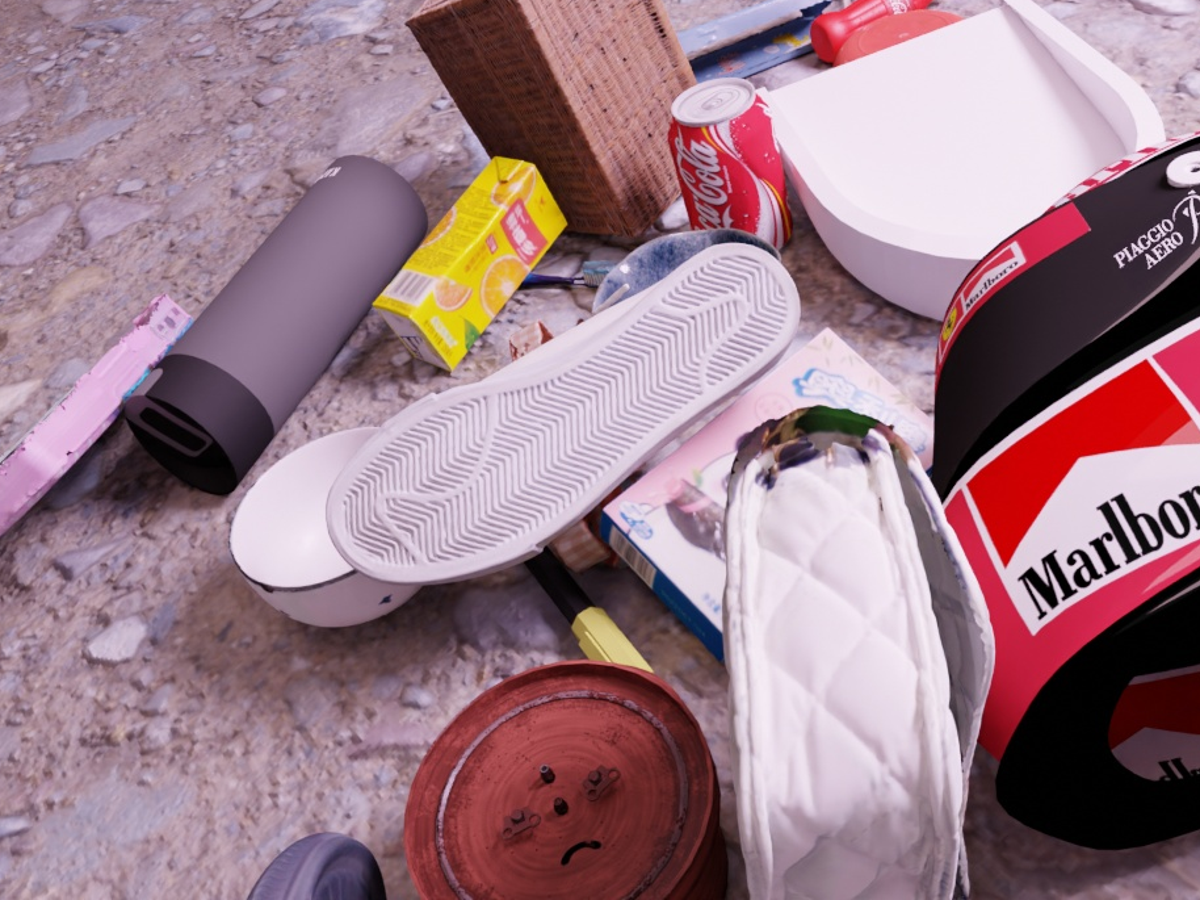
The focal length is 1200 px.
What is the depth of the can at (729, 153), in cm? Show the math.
Edges: (734, 78), (775, 248)
Real size across the view ≈ 10.8 cm
Size in the image = √((775 - 734)² + (248 - 78)²) = 175 px
Depth = focal length · real size / size in the image = 1200 · 10.8 / 175 = 74.1 cm
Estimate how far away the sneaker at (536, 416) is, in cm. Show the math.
Edges: (338, 550), (801, 305)
Real size across the view ≈ 25.1 cm
Size in the image = √((801 - 338)² + (550 - 305)²) = 524 px
Depth = focal length · real size / size in the image = 1200 · 25.1 / 524 = 57.5 cm
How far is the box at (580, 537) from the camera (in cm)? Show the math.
Edges: (535, 320), (590, 569)
Real size across the view ≈ 13.9 cm
Size in the image = √((590 - 535)² + (569 - 320)²) = 255 px
Depth = focal length · real size / size in the image = 1200 · 13.9 / 255 = 65.4 cm
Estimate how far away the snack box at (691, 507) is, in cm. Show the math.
Edges: (652, 592), (882, 375)
Real size across the view ≈ 15.0 cm
Size in the image = √((882 - 652)² + (592 - 375)²) = 316 px
Depth = focal length · real size / size in the image = 1200 · 15.0 / 316 = 57.0 cm
